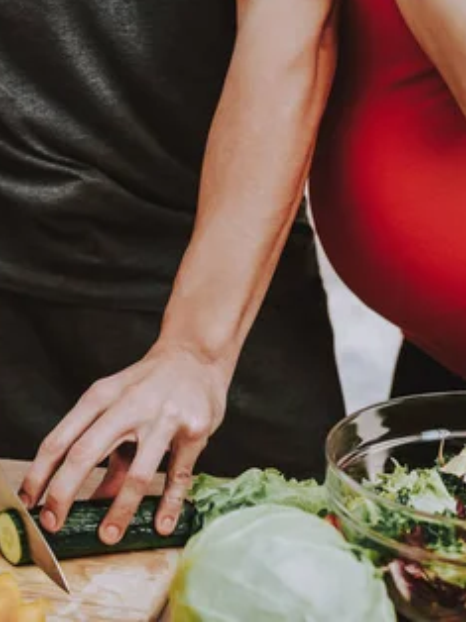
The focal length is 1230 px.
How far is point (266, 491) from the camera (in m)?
1.126
